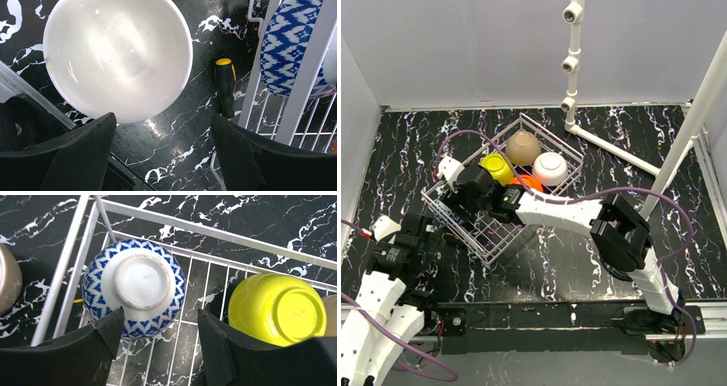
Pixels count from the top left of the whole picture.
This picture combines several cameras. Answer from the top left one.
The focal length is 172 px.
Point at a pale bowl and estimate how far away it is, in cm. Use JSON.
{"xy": [116, 55], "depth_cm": 18.7}
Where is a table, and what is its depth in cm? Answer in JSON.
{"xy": [178, 155], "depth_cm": 25.8}
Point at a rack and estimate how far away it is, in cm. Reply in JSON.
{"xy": [258, 76], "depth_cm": 18.0}
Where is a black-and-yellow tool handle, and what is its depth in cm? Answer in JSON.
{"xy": [225, 89], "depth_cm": 21.4}
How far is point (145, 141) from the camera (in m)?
0.239
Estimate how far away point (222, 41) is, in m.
0.217
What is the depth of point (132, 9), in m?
0.161
